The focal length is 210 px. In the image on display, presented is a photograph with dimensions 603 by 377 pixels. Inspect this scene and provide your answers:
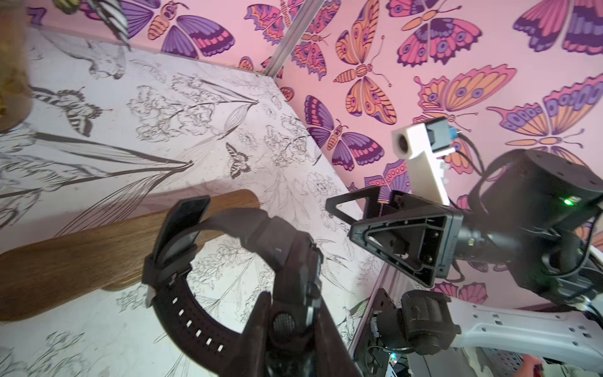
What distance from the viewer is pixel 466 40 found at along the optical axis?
49.3 centimetres

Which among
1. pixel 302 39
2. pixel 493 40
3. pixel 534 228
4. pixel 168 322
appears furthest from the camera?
pixel 302 39

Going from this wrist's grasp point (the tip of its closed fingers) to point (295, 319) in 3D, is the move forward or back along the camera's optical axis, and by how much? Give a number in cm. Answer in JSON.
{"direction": "back", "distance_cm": 2.2}

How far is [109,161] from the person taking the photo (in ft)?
1.003

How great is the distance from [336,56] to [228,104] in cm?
38.3

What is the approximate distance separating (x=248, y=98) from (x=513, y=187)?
0.587 meters

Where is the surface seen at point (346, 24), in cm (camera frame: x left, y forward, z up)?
(-16.7, 63.6, 45.1)

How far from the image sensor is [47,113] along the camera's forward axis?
287 mm

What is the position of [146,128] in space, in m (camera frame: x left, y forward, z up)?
(0.252, 0.368, 0.093)

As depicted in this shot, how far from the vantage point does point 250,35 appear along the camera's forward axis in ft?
2.112

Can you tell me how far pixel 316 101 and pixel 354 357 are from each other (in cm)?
67.9

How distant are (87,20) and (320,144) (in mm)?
638

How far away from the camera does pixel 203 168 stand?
0.398 m

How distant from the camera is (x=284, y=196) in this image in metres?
0.500

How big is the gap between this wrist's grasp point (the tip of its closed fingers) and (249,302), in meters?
0.271

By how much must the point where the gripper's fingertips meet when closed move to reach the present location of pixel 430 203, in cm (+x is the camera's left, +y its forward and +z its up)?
(-13.6, 11.2, 3.3)

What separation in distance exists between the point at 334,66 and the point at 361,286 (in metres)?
0.614

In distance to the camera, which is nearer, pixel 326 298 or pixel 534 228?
pixel 534 228

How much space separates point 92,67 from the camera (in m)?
0.362

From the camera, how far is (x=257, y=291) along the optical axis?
34.5 centimetres

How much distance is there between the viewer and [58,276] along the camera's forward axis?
16.1cm

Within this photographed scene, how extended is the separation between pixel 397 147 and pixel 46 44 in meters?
0.546

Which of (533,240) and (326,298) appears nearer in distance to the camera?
(533,240)

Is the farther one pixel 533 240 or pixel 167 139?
pixel 167 139

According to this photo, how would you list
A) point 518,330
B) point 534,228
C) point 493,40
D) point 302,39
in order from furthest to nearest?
1. point 302,39
2. point 493,40
3. point 518,330
4. point 534,228

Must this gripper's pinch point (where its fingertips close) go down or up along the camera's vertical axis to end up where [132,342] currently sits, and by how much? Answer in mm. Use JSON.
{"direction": "down", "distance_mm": 109}

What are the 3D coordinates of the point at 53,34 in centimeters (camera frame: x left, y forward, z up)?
(39.3, 34.9, 23.3)
